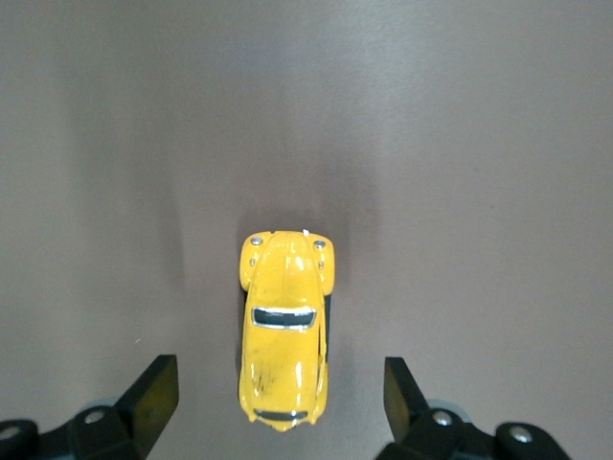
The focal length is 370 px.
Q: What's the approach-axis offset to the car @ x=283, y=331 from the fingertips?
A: The car @ x=283, y=331 is 6mm ahead.
